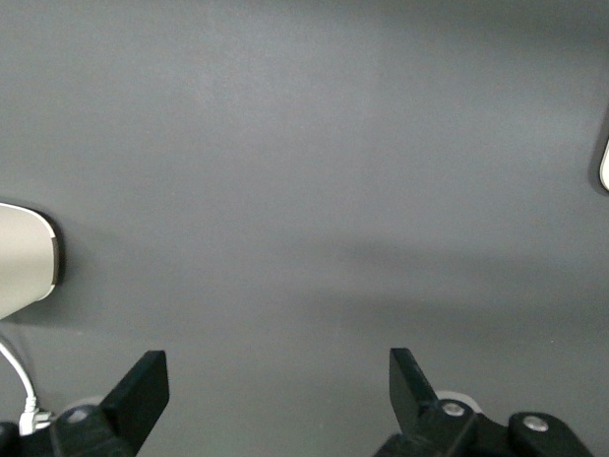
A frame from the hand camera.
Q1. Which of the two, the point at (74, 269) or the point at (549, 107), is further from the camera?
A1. point at (74, 269)

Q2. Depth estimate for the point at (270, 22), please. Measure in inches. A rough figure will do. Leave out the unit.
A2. 18

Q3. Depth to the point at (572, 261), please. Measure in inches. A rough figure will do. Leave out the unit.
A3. 20

